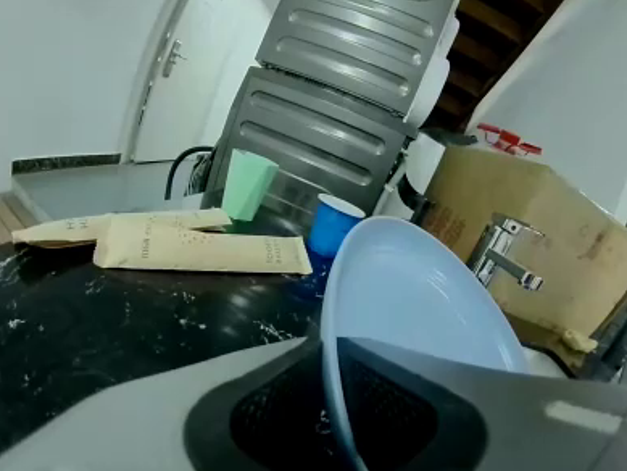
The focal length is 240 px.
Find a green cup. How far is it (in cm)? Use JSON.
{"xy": [249, 184], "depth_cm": 32.3}
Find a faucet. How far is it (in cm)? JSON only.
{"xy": [500, 249], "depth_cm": 35.2}
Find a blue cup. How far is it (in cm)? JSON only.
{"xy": [337, 228], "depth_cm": 33.6}
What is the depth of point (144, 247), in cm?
16.9
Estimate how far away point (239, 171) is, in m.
0.320
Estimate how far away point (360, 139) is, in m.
0.639
